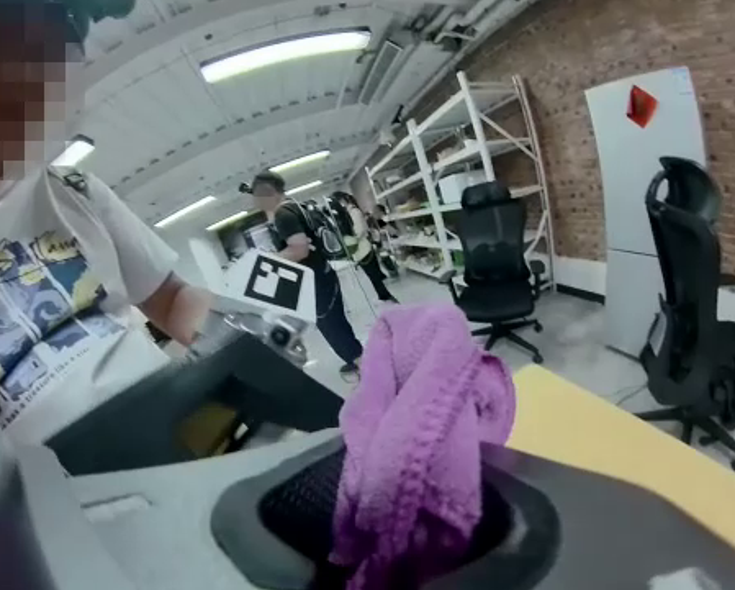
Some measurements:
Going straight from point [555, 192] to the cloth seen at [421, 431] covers 2.30 metres.
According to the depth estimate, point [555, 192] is 1.60 metres from the camera.
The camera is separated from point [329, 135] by 3.97 metres.
